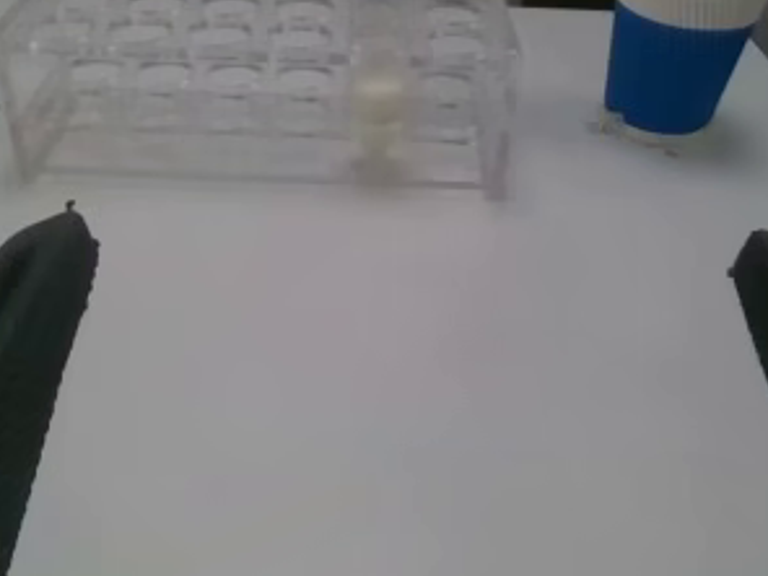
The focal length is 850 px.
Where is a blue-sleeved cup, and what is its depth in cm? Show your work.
Position in the image: (688, 19)
Opposite edges: (616, 12), (733, 68)
Apparent span = √((733 - 616)² + (68 - 12)²) = 130 px
Real span ≈ 6.5 cm
Depth = focal length × real span / apparent span = 850 × 6.5 / 130 = 42.5 cm
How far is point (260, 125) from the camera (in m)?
0.400
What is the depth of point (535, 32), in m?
0.567
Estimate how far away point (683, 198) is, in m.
0.420
